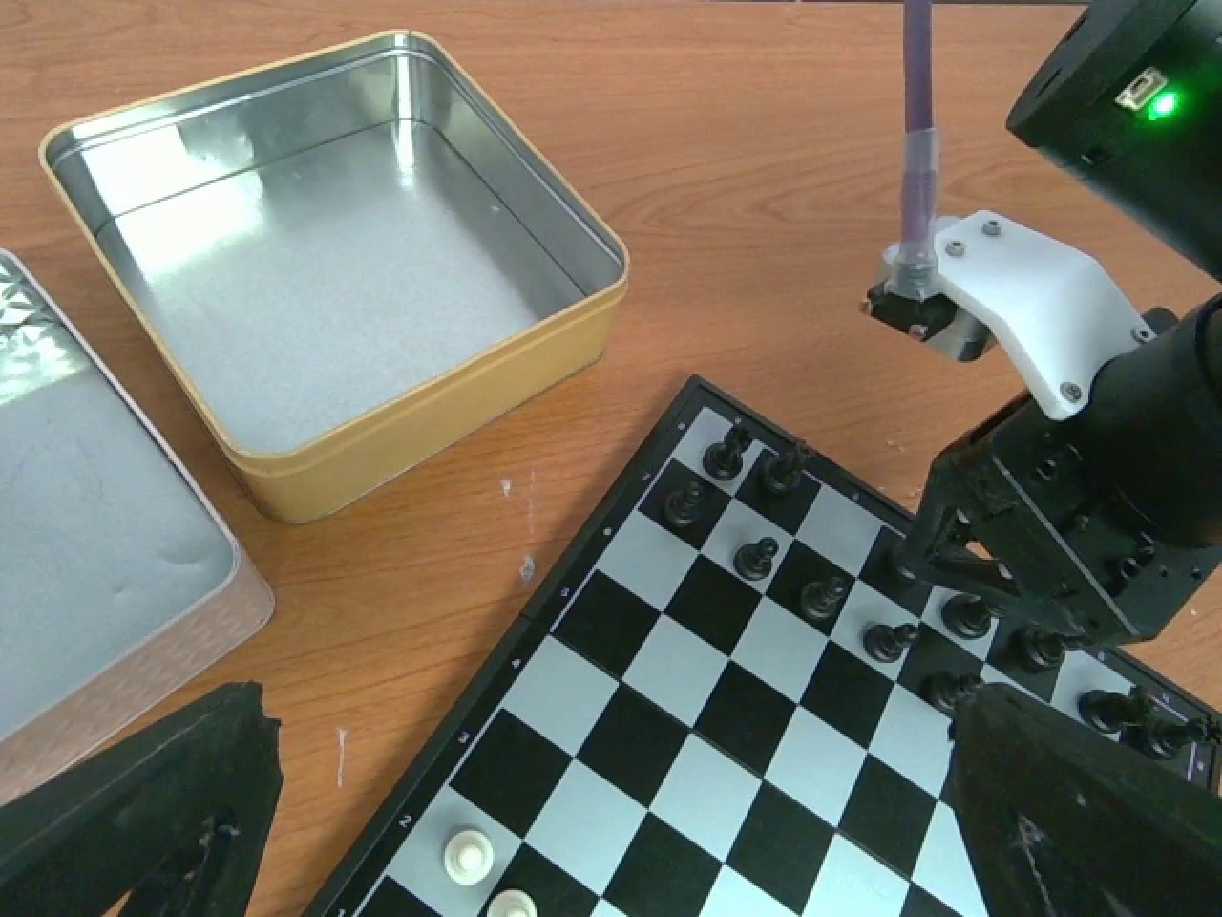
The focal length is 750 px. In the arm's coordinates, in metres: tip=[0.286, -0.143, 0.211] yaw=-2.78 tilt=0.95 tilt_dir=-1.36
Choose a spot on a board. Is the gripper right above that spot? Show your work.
Board: at (669, 746)
Spot straight below the gripper: (504, 819)
Offset right in the picture ≈ 0.058 m
Offset up in the picture ≈ 0.026 m
Picture right, in the arm's axes = (cos(yaw), sin(yaw)) = (cos(-2.78), sin(-2.78)) = (-0.935, -0.354)
Picture up, in the arm's axes = (-sin(yaw), cos(yaw)) = (0.354, -0.935)
Move = offset right * picture right + offset up * picture up = 0.058 * (-0.935, -0.354) + 0.026 * (0.354, -0.935) = (-0.045, -0.045) m
New position = tip + move = (0.286, -0.143) + (-0.045, -0.045) = (0.241, -0.188) m
Distance to move = sqrt((-0.045)^2 + (-0.045)^2) = 0.064 m
Lined up (within 0.02 m)? 0.064 >= 0.02, so no
